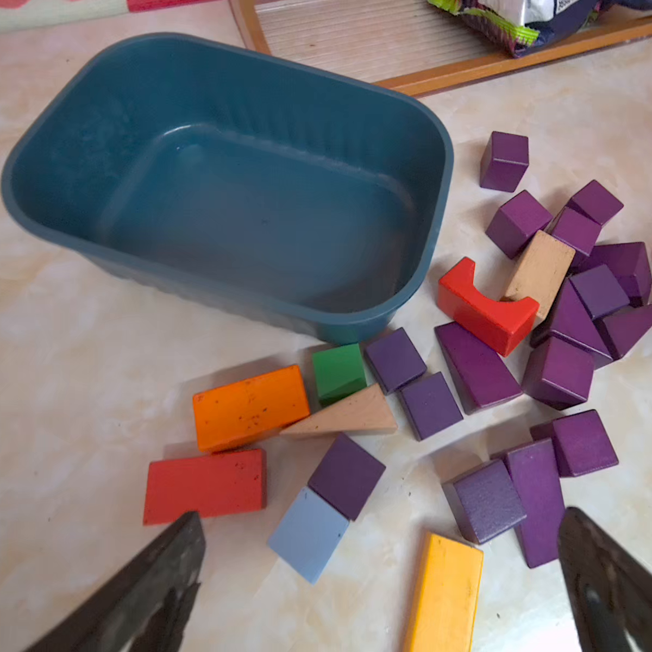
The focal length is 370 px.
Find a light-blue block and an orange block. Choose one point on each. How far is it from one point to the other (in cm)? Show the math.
Light-blue block: at (308, 533), depth ~ 17.7 cm
Orange block: at (239, 411), depth ~ 19.6 cm
Offset across the image ~ 6.5 cm
Depth offset = 19.6 - 17.7 = 1.9 cm
Distance = sqrt(offset across the image**2 + depth offset**2) = sqrt(6.5**2 + 1.9**2) = 6.8 cm
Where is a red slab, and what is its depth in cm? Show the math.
Position in the image: (214, 485)
Edge pixels: (145, 494), (264, 479)
Size in the image = sqrt((264 - 145)**2 + (494 - 479)**2) = 120 px
Physical size ~ 6.1 cm
Distance = focal length * physical size / size in the image = 370 * 6.1 / 120 = 18.8 cm
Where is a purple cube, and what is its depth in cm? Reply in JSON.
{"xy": [504, 161], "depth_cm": 27.7}
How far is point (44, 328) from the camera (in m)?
0.235
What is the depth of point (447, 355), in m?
0.239
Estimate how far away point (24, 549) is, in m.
0.191
